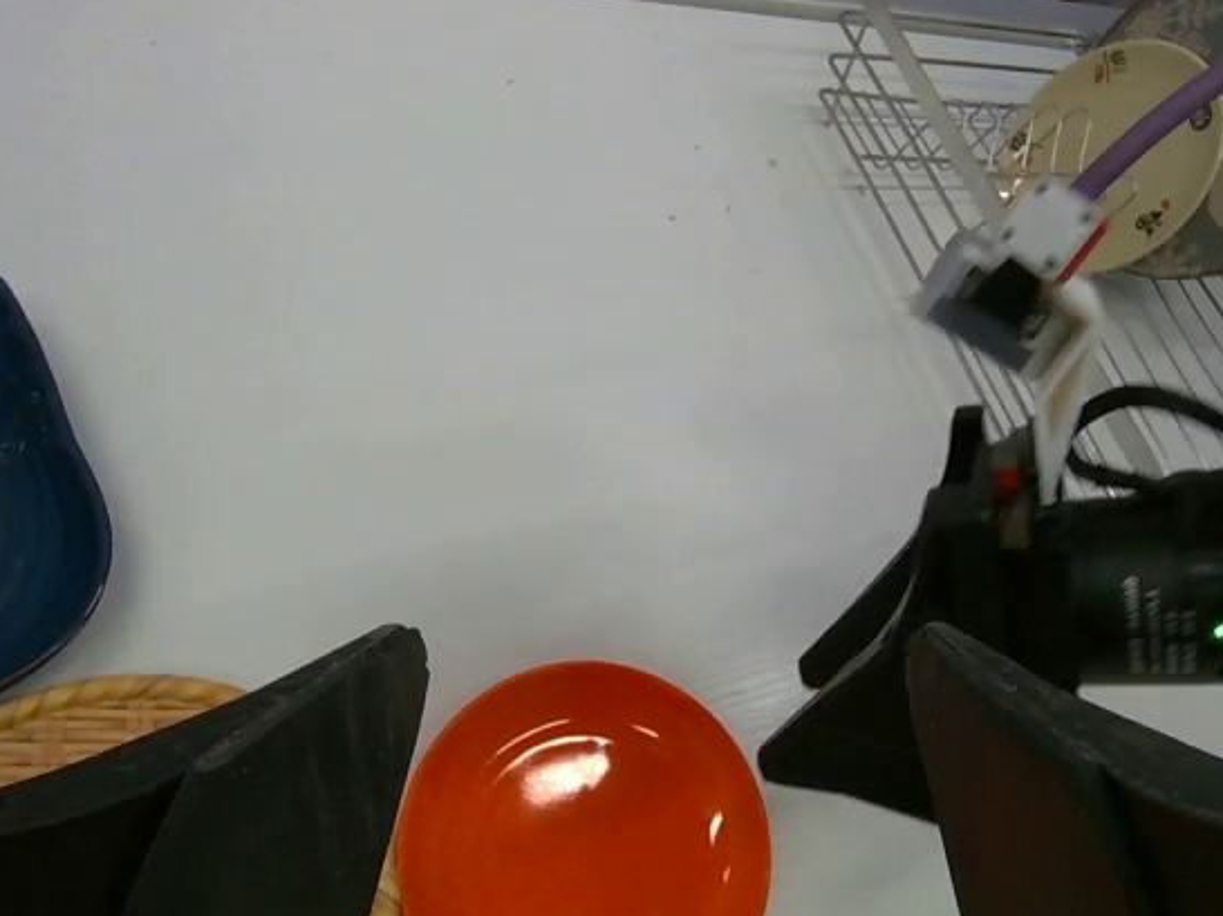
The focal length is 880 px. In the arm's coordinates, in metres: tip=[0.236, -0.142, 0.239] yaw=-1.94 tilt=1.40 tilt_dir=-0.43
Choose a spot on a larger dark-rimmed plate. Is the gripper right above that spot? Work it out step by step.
Larger dark-rimmed plate: at (45, 529)
Spot straight below the gripper: (491, 852)
Error right in the image ≈ -0.176 m
Error up in the image ≈ 0.101 m
Image right, in the arm's axes = (cos(yaw), sin(yaw)) = (cos(-1.94), sin(-1.94)) = (-0.361, -0.933)
Image up, in the arm's axes = (-sin(yaw), cos(yaw)) = (0.933, -0.361)
Move = error right × image right + error up × image up = -0.176 × (-0.361, -0.933) + 0.101 × (0.933, -0.361) = (0.158, 0.128) m
Goal = tip + move = (0.236, -0.142) + (0.158, 0.128) = (0.394, -0.014) m
Distance to move = √(0.158² + 0.128²) = 0.203 m
Lined up (within 0.02 m)? 0.203 ≥ 0.02, so no
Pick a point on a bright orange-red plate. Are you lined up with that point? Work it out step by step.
Bright orange-red plate: at (583, 845)
Spot straight below the gripper: (491, 852)
Error right in the image ≈ 0.037 m
Error up in the image ≈ 0.005 m
Image right, in the arm's axes = (cos(yaw), sin(yaw)) = (cos(-1.94), sin(-1.94)) = (-0.361, -0.933)
Image up, in the arm's axes = (-sin(yaw), cos(yaw)) = (0.933, -0.361)
Move = error right × image right + error up × image up = 0.037 × (-0.361, -0.933) + 0.005 × (0.933, -0.361) = (-0.009, -0.036) m
Goal = tip + move = (0.236, -0.142) + (-0.009, -0.036) = (0.227, -0.178) m
Distance to move = √((-0.009)² + (-0.036)²) = 0.037 m
Lined up (within 0.02 m)? 0.037 ≥ 0.02, so no
